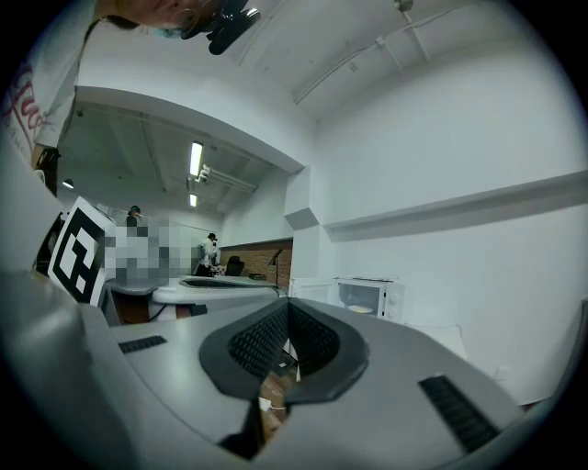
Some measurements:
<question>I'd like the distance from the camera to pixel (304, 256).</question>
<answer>about 1.41 meters</answer>
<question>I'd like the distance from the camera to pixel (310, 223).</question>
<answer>about 1.42 meters</answer>
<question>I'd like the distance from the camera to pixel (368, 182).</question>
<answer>about 1.02 meters</answer>
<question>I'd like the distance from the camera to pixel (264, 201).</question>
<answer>about 2.71 meters</answer>
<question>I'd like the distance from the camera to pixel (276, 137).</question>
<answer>about 1.25 meters</answer>
